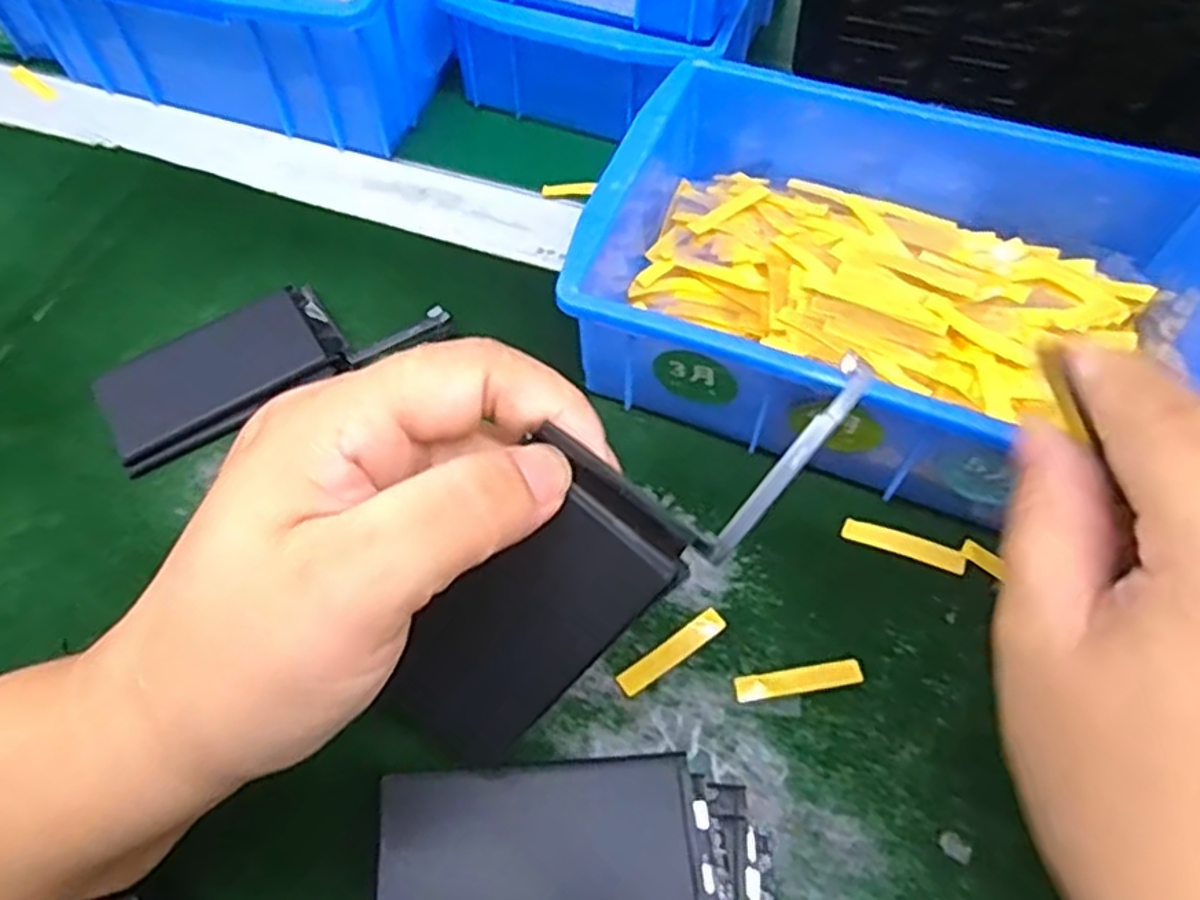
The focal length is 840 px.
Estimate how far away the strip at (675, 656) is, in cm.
26.4
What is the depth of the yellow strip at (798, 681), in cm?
25.7
